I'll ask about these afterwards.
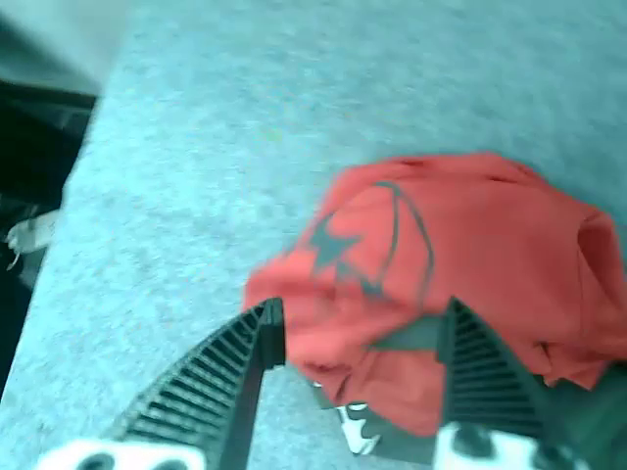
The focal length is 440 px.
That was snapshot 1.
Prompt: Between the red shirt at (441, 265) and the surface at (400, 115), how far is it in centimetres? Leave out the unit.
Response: 14.3

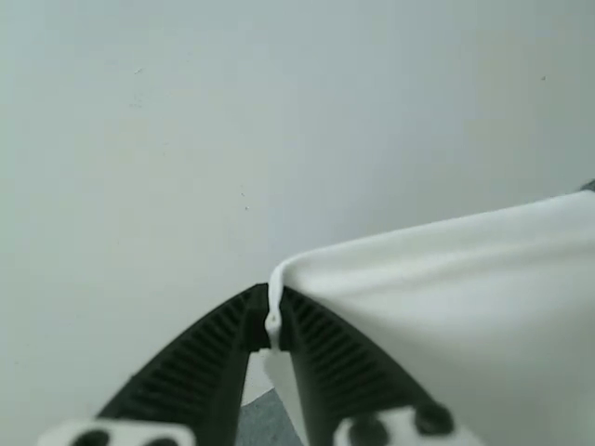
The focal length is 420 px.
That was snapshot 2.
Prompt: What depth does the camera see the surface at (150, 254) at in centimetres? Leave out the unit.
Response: 35.6

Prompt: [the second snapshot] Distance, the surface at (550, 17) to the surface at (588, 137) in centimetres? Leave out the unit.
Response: 12.2

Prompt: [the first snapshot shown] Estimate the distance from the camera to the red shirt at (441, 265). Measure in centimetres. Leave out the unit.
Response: 20.8

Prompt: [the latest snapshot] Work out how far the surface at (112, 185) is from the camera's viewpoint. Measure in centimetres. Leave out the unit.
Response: 32.9

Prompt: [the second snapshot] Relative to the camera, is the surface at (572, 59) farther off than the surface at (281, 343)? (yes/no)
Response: yes

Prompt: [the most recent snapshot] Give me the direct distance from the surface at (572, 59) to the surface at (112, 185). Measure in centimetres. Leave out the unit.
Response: 40.1

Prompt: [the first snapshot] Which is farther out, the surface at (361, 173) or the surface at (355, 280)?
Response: surface at (361, 173)

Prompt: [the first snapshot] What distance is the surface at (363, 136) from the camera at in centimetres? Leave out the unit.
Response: 31.7

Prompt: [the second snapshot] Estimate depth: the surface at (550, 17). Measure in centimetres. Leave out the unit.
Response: 34.6

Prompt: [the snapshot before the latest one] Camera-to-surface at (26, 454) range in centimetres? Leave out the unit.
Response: 36.1

